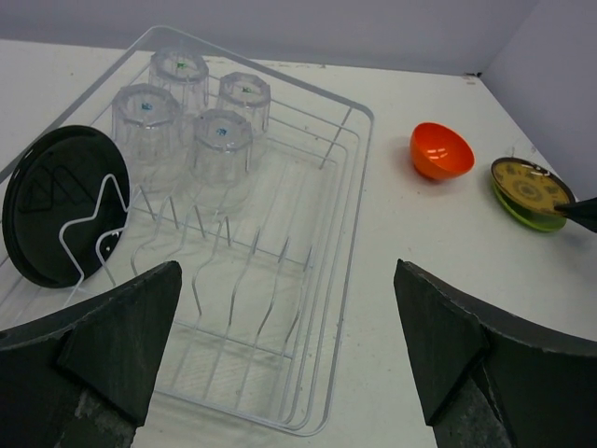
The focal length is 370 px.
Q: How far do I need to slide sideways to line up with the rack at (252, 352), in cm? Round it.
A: left 5 centimeters
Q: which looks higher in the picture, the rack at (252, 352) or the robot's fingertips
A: the robot's fingertips
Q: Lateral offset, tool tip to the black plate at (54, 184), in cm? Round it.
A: left 21 centimeters
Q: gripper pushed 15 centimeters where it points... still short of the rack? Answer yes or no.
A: no
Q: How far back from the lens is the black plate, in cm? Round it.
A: 31 centimeters
